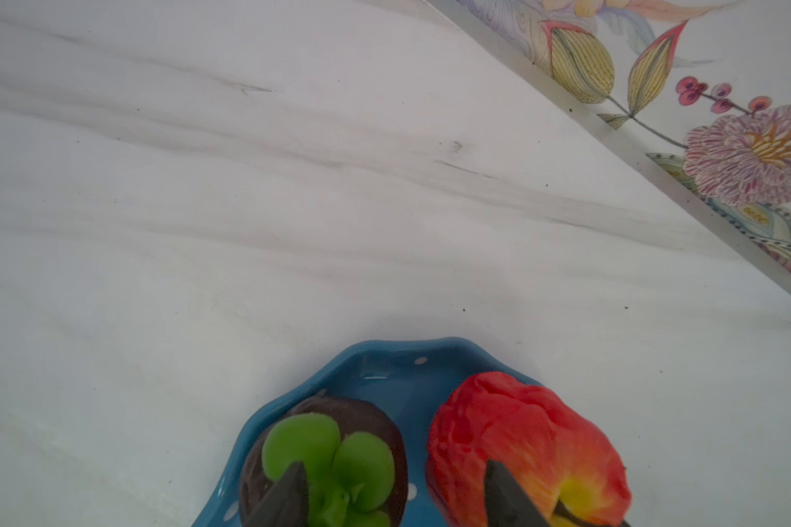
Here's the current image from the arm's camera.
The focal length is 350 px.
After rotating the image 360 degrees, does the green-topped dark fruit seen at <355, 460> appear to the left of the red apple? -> yes
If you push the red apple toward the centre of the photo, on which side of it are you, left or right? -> right
